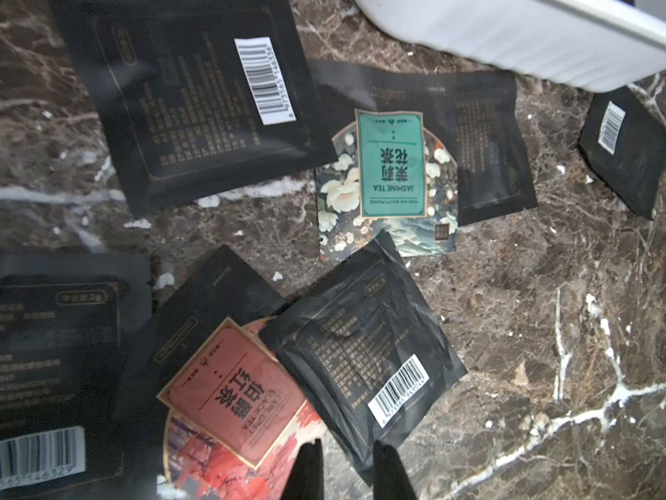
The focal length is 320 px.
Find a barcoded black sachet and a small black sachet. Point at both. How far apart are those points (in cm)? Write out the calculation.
Barcoded black sachet: at (363, 348), depth ≈ 15.7 cm
Small black sachet: at (20, 326), depth ≈ 10.8 cm
Difference across the image ≈ 11.8 cm
Depth difference = 15.7 - 10.8 = 4.9 cm
Total distance = sqrt(difference across the image^2 + depth difference^2) = sqrt(11.8^2 + 4.9^2) = 12.8 cm
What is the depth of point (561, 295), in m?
0.216
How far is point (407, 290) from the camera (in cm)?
17.0
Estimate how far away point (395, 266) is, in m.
0.167
